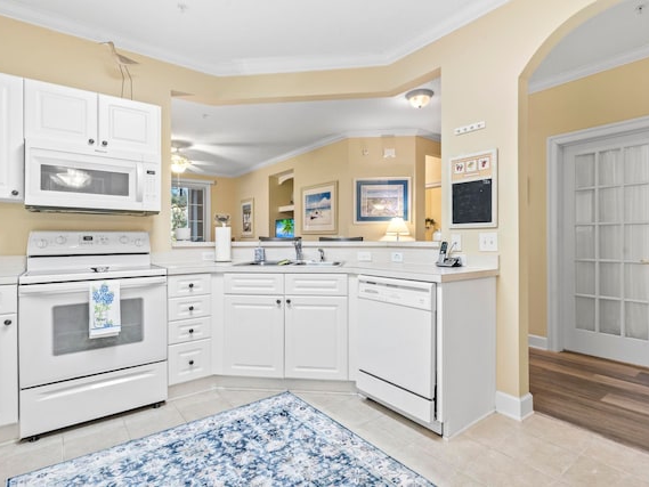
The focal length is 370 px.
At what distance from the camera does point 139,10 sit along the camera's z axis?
2.55 meters

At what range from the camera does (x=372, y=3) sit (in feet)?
8.16

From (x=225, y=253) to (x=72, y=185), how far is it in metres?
1.13

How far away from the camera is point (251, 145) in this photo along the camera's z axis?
632 centimetres

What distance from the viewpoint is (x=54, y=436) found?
215 cm

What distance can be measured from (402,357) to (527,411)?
0.90 meters

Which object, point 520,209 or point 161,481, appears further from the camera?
point 520,209

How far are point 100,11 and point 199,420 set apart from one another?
2.78 meters

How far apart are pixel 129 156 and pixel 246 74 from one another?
4.42ft

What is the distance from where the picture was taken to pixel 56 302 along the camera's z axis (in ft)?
7.08

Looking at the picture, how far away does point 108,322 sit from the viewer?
225 centimetres

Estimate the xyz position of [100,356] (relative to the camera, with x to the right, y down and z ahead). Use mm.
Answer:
(-1356, 686, 2276)

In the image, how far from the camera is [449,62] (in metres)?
2.69

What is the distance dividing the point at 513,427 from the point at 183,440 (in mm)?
1907

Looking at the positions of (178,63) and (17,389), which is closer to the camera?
(17,389)

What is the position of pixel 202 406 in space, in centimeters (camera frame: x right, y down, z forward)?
(-82, 110, 251)

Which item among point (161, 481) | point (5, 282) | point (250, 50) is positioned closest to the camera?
point (161, 481)

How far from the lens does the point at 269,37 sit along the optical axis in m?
2.89

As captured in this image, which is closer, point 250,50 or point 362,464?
point 362,464

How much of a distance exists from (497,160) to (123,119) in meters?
2.54

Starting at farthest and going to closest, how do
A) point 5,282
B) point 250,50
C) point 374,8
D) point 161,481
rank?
point 250,50
point 374,8
point 5,282
point 161,481

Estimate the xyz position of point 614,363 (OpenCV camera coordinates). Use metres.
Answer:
(2.59, 1.07, 3.26)

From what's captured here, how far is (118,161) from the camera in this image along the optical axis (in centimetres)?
255
